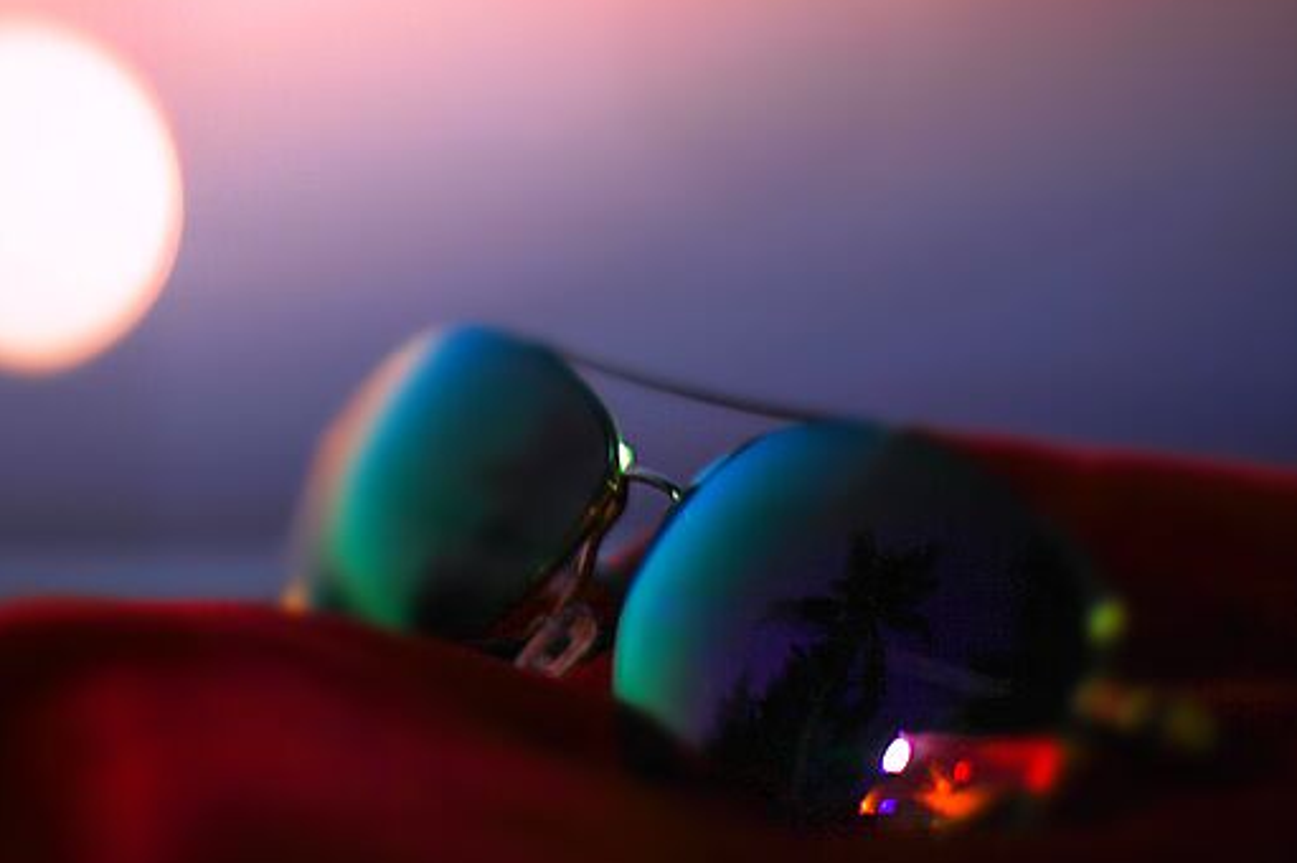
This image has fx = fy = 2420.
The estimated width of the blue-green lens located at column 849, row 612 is 5.9 cm.
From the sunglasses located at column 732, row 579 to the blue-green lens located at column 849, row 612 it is 1.5 cm.
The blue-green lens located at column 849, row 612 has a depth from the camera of 30.5 cm.
